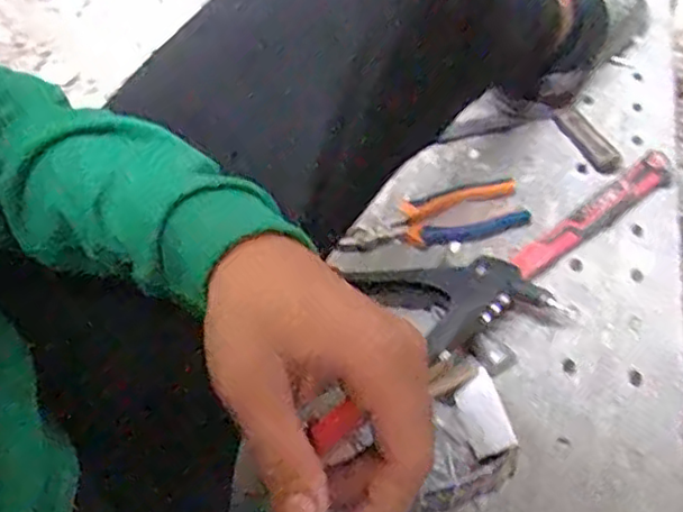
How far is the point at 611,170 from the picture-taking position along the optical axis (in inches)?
30.28

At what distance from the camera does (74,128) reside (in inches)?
14.94

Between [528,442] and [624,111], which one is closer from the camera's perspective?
[528,442]

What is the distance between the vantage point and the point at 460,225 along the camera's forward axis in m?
0.753

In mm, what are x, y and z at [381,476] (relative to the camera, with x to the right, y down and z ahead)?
(15, 82, 262)

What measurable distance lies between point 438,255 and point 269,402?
482 millimetres

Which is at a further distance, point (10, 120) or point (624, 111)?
point (624, 111)

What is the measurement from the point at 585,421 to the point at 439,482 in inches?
6.56

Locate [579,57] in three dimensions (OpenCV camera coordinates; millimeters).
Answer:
(279, -232, 838)

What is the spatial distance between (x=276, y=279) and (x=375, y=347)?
0.049 m

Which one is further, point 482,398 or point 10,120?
point 482,398

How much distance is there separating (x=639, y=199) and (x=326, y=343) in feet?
1.876

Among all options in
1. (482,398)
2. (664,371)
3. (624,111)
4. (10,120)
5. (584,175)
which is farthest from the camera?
(624,111)

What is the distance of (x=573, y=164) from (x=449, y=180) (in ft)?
0.477

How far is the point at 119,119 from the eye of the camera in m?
0.381

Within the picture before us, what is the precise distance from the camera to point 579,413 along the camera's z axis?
0.617 meters

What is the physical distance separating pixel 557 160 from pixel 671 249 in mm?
163

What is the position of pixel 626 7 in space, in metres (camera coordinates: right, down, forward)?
(0.342, -0.298, 0.857)

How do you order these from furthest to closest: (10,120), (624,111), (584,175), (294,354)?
(624,111), (584,175), (10,120), (294,354)

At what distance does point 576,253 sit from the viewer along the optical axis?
70.7 centimetres

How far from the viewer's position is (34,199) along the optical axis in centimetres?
36.3

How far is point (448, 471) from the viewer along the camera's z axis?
20.99 inches

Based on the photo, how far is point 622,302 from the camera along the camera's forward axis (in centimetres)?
69.0
